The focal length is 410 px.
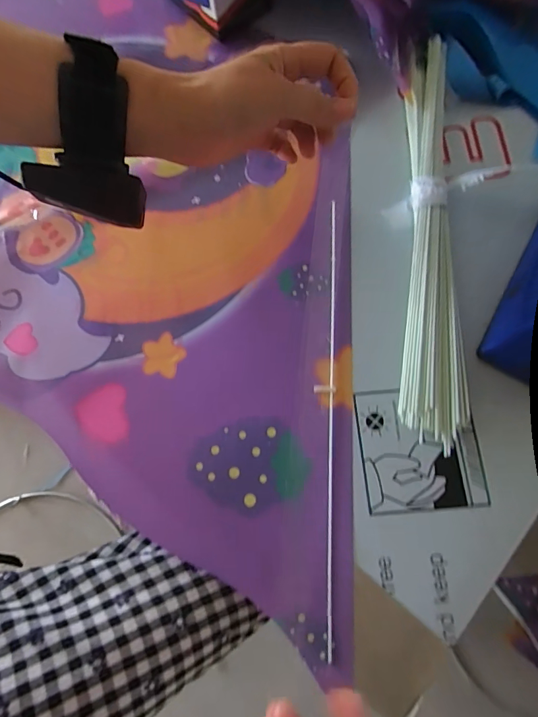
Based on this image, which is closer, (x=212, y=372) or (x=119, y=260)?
(x=212, y=372)

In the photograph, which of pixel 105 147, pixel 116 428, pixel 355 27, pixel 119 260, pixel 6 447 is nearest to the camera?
pixel 105 147

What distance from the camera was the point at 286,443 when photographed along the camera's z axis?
0.321m

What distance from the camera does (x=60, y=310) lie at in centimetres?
35.6

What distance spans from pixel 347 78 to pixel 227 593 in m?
0.386

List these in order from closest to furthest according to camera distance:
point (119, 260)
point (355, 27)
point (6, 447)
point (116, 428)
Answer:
point (116, 428) → point (119, 260) → point (355, 27) → point (6, 447)

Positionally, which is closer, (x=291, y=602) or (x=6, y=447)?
(x=291, y=602)

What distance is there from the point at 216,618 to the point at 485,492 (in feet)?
0.736

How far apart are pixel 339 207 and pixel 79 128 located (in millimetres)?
202

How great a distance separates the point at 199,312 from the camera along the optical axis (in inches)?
13.91

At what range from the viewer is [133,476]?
1.045ft

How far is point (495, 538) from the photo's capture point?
0.299 metres

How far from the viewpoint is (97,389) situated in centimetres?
33.7

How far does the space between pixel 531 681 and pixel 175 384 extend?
76.0 centimetres

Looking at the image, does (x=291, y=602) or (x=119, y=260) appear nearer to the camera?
(x=291, y=602)

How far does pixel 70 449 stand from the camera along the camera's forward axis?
1.075ft

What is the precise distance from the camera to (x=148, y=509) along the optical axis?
0.312 m

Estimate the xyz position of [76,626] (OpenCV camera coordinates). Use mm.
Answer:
(-135, 187, 285)

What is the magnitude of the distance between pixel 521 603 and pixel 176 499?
384 mm

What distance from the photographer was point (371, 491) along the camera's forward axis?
0.310 meters

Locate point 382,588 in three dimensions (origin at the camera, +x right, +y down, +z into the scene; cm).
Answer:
(8.1, 16.4, 29.2)

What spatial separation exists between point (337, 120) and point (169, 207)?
0.173 m

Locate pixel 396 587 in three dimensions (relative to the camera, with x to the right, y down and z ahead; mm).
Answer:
(91, 163, 292)
